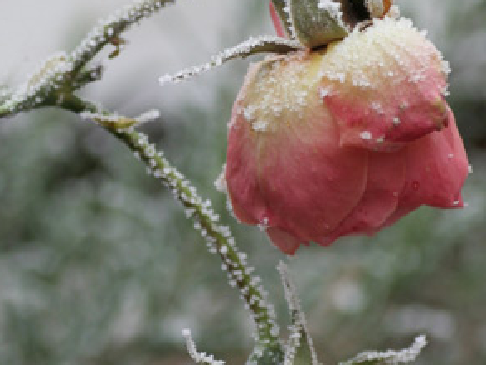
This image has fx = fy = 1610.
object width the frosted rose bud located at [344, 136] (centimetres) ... 4
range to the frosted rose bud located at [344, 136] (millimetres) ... 231
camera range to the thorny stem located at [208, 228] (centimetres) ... 25
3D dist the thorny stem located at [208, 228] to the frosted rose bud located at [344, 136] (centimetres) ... 3
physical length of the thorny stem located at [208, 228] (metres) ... 0.05
